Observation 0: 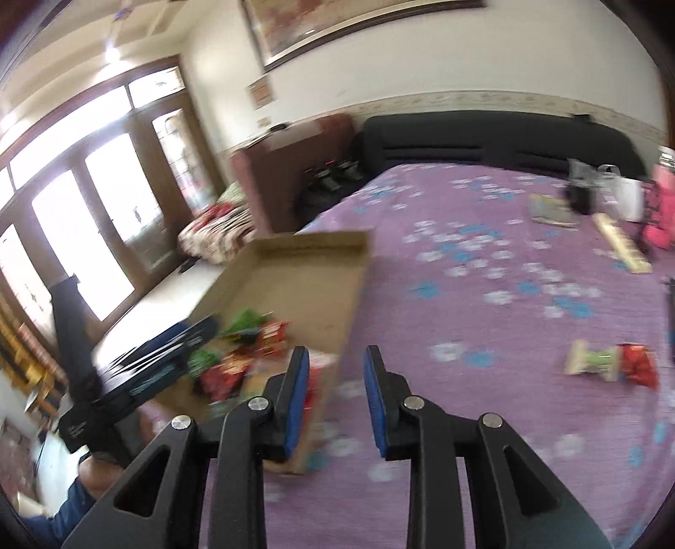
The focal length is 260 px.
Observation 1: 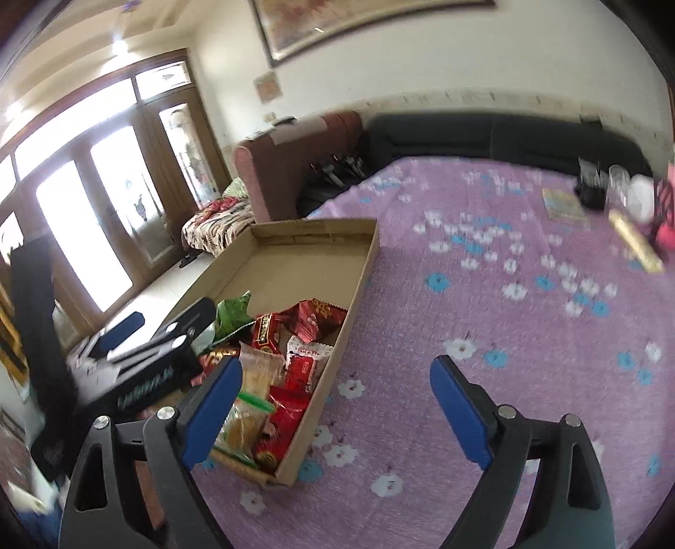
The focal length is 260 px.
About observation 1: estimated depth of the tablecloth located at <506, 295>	21.8 centimeters
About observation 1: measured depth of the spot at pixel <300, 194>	140.0 centimeters
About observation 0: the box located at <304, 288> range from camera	34.1 centimeters
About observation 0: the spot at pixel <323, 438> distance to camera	18.6 centimeters
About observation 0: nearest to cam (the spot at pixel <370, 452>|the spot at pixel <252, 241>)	The spot at pixel <370, 452>
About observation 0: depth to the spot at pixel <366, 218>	46.0 centimeters
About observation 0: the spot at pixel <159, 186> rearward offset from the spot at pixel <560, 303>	209.4 centimeters
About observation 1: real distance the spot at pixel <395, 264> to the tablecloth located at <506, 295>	13.4 centimeters
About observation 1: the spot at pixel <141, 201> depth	215.0 centimeters
